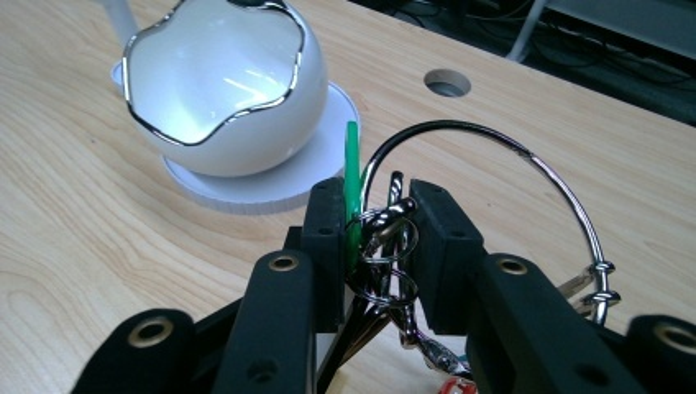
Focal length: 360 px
Which one is more in the foreground, pixel <534, 191> or pixel <76, 330>?
A. pixel <76, 330> B. pixel <534, 191>
Answer: A. pixel <76, 330>
Kindly provide the distance between pixel <567, 33> and pixel <481, 22>.
A. 0.22 meters B. 0.43 meters
Answer: B. 0.43 meters
Say how much deeper pixel <567, 33> sits than pixel <568, 343>.
A. 1.72 meters B. 1.08 meters
Answer: A. 1.72 meters
